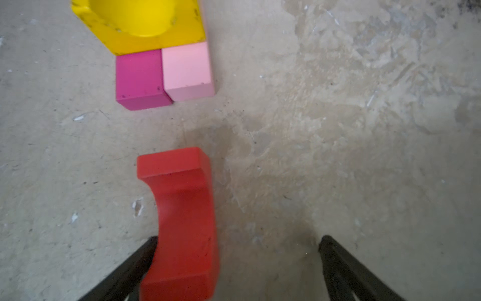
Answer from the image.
Gripper fingertips to the magenta block seen at column 140, row 78, straight line: at most 230 millimetres?
A: No B: Yes
B: Yes
Would the yellow arch seen at column 145, row 28 require a move to the left to line up with the stationary gripper?
A: Yes B: No
B: No
Is the red arch seen at column 182, row 208 farther left than the robot hand?
A: Yes B: No
A: Yes
I need the image direction: is the yellow arch seen at column 145, row 28 up or down from the magenta block seen at column 140, row 78 in this shot?
A: down B: up
B: up
Looking at this image, if the gripper moves 90 millimetres forward, will the fingertips travel beyond the yellow arch seen at column 145, row 28?
A: Yes B: No
A: Yes
